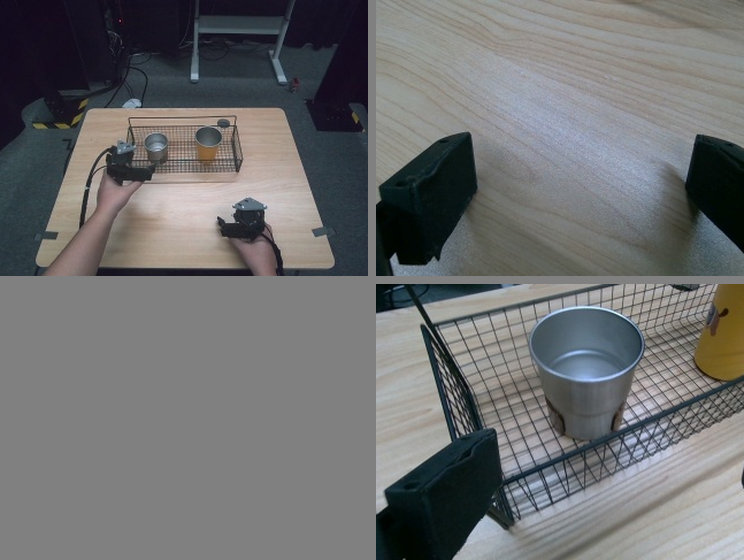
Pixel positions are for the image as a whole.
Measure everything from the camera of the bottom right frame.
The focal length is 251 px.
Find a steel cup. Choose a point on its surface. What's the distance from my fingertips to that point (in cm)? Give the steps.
Where the fingertips would meet: pixel (618, 438), depth ≈ 11.4 cm
Steel cup: pixel (585, 370), depth ≈ 23.9 cm
Forward = object depth − fingertip depth = 23.9 − 11.4 = 12.5 cm
Right of the fingertips ≈ -2.0 cm
Down from the fingertips ≈ -5.7 cm
Straight-line distance = √(forward² + right² + down²) = √(12.5² + (-2.0)² + (-5.7)²) = 13.9 cm
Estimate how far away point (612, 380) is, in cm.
15.1
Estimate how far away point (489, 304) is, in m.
0.329
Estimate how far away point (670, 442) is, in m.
0.227
